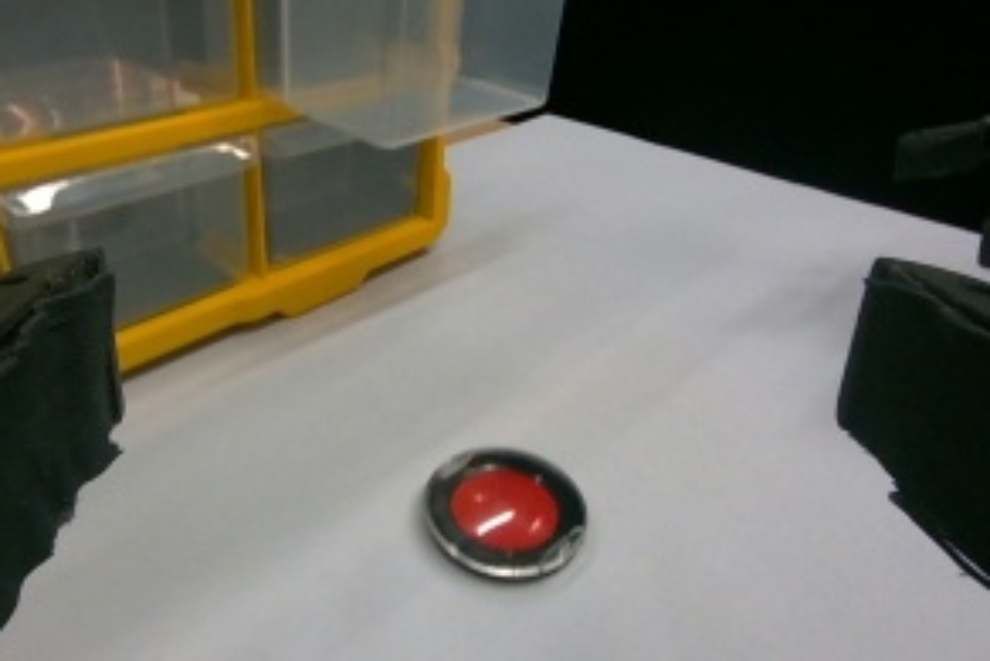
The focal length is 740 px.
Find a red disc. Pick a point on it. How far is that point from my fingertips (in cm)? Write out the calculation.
Where the fingertips would meet: at (473, 303), depth ~ 11.4 cm
Red disc: at (503, 503), depth ~ 28.0 cm
Forward = object depth - fingertip depth = 28.0 - 11.4 = 16.6 cm
Right of the fingertips ~ 2.6 cm
Down from the fingertips ~ 8.7 cm
Straight-line distance = sqrt(forward**2 + right**2 + down**2) = sqrt(16.6**2 + 2.6**2 + 8.7**2) = 18.9 cm
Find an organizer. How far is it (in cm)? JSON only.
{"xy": [69, 59], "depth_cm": 28.7}
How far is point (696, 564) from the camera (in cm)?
26.9
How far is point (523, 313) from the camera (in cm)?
41.8
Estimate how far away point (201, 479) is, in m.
0.30
